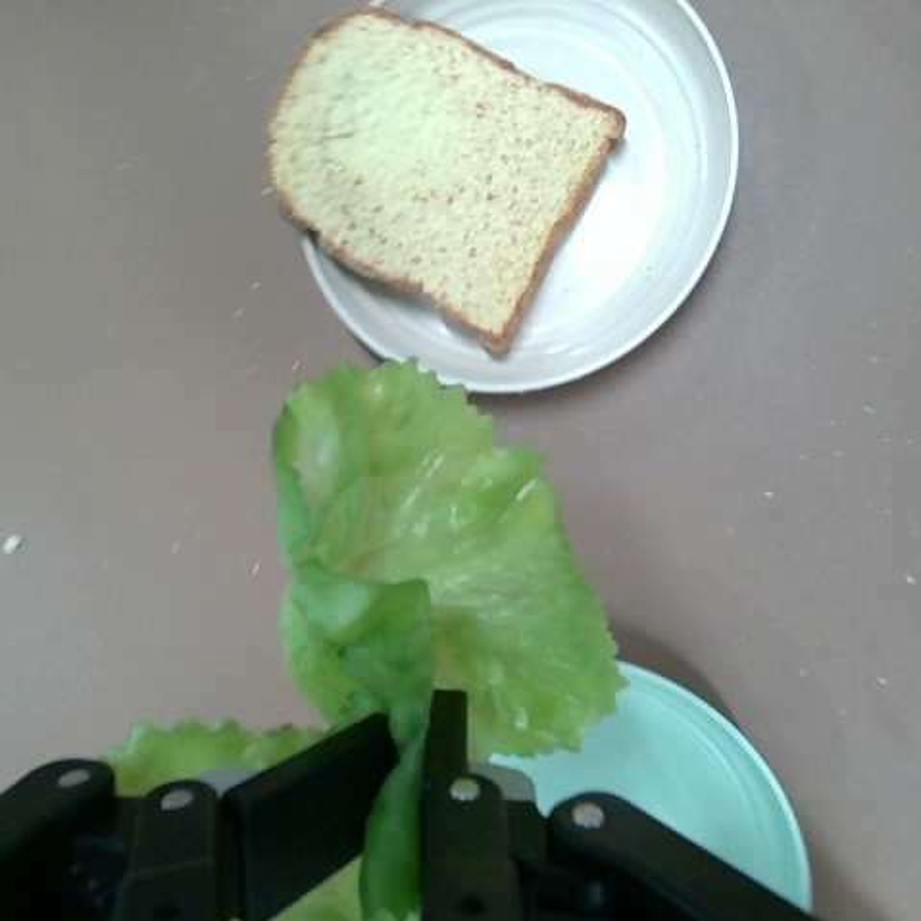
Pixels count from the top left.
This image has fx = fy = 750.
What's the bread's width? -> 140 millimetres
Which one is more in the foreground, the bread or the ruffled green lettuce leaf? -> the ruffled green lettuce leaf
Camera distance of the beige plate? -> 326 millimetres
